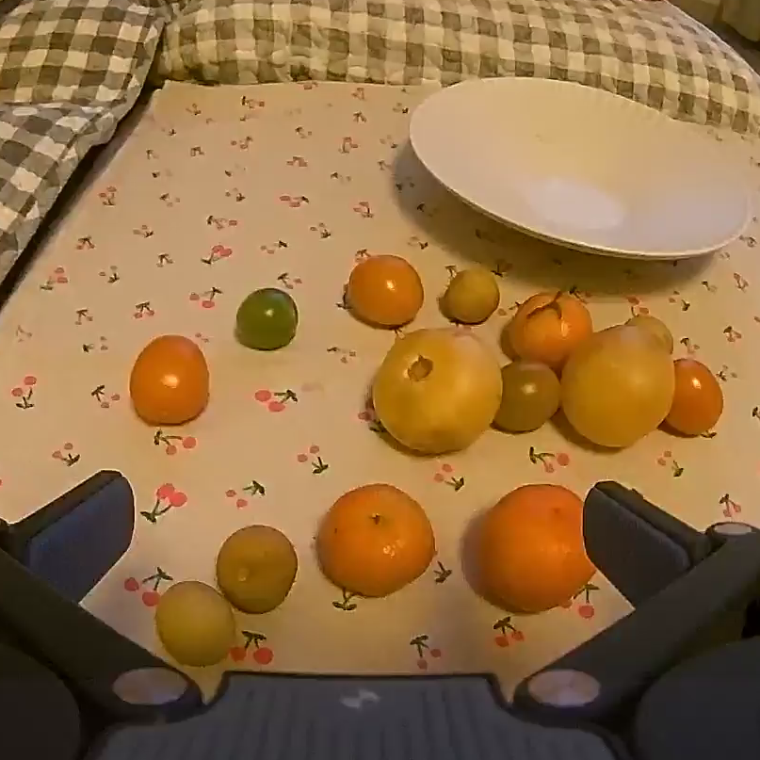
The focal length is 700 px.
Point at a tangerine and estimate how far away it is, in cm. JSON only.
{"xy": [377, 541], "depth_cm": 21.5}
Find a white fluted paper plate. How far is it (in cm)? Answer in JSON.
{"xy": [580, 168], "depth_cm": 44.5}
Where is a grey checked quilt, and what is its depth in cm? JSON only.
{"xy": [272, 14], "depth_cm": 50.4}
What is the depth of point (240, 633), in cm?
21.3
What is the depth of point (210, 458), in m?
0.268
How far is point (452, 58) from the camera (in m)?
0.525
